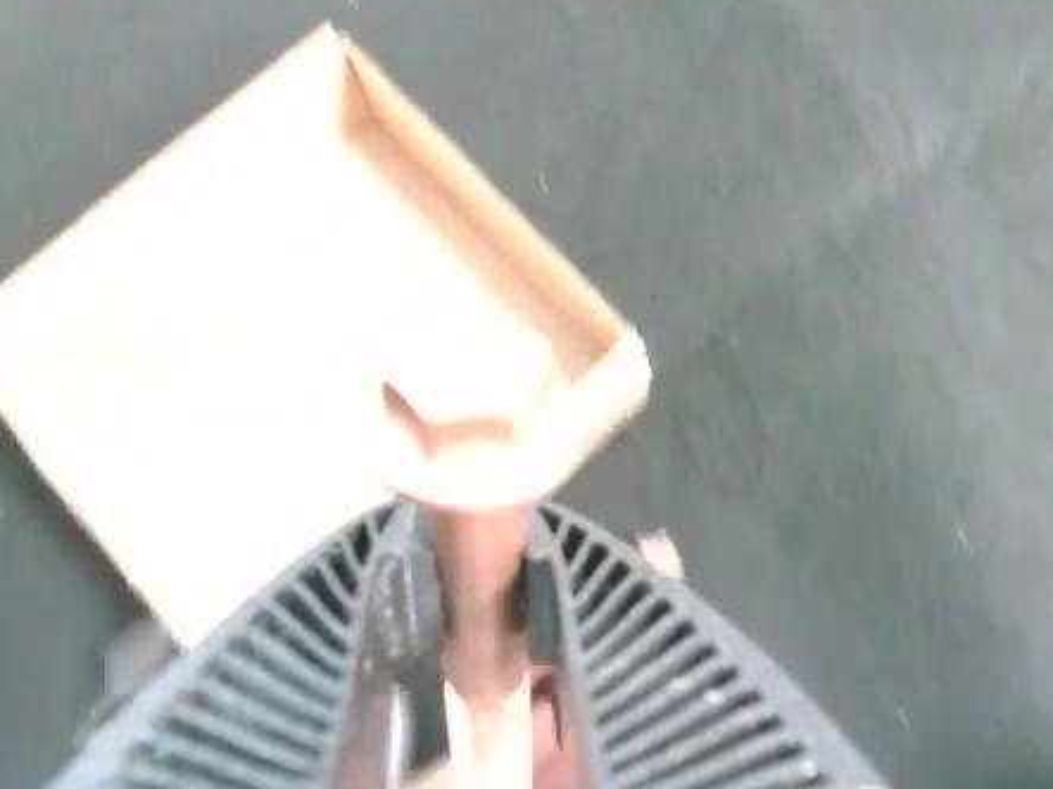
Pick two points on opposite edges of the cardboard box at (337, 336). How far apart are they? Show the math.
Actual span ≈ 18.3 cm
Edge pixels: (93, 534), (505, 201)
Span in the image = √((505 − 93)² + (534 − 201)²) = 530 px
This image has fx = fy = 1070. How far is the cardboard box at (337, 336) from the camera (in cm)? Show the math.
Depth = focal length × actual span / span in the image = 1070 × 18.3 / 530 = 36.9 cm
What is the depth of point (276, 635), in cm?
10.4
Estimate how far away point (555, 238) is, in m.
0.40
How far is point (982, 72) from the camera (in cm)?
40.8
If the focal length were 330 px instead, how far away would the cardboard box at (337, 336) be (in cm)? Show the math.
Depth = focal length × actual span / span in the image = 330 × 18.3 / 530 = 11.4 cm
